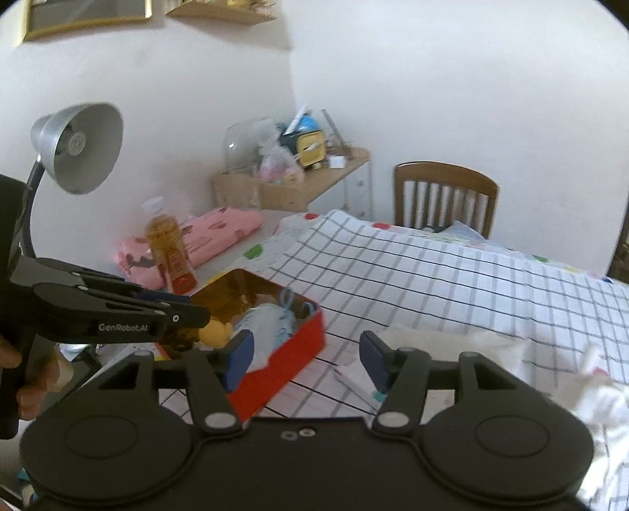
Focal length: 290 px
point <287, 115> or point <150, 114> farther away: point <287, 115>
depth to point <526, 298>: 41.5 cm
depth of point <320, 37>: 103.1 cm
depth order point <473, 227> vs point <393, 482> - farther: point <473, 227>
